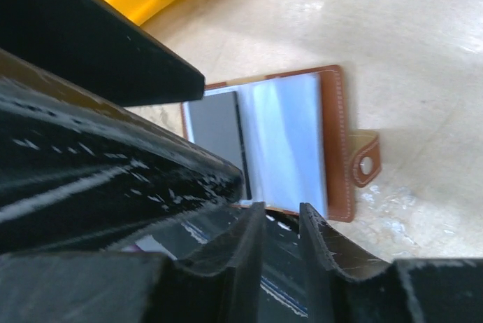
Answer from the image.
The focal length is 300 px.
Coming at the pale grey credit card near [214, 114] from the side opposite the gripper: is that from the left or right in the image?
=> Left.
To shrink the gap between the wallet near [305, 158] and the pale grey credit card near [214, 114], which way in the picture should the wallet near [305, 158] be slid, left or right?
=> Left.
